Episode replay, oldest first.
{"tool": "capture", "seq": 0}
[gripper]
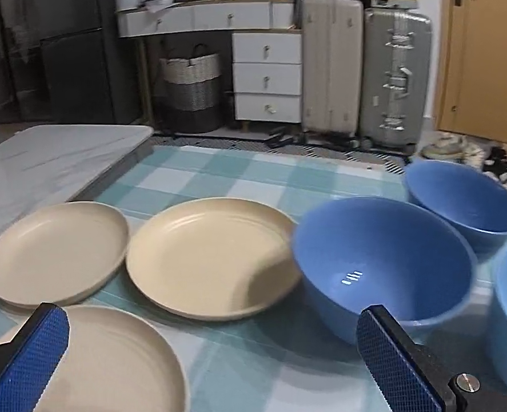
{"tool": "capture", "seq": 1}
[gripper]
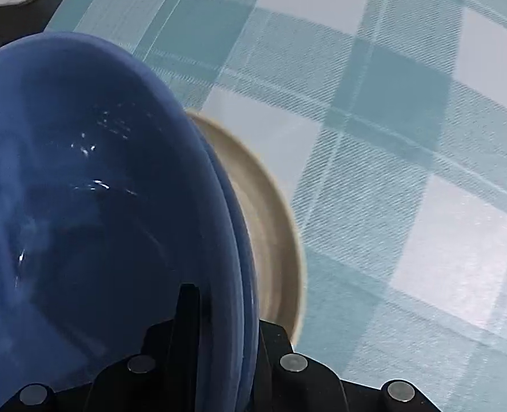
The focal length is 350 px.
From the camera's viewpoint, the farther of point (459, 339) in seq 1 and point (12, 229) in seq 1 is point (459, 339) in seq 1.
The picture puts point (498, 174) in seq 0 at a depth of 4.8 ft.
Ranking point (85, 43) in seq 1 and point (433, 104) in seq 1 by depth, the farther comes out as point (433, 104) in seq 1.
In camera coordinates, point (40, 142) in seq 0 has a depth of 3.2 ft.
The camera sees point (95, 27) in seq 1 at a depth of 0.9 ft.
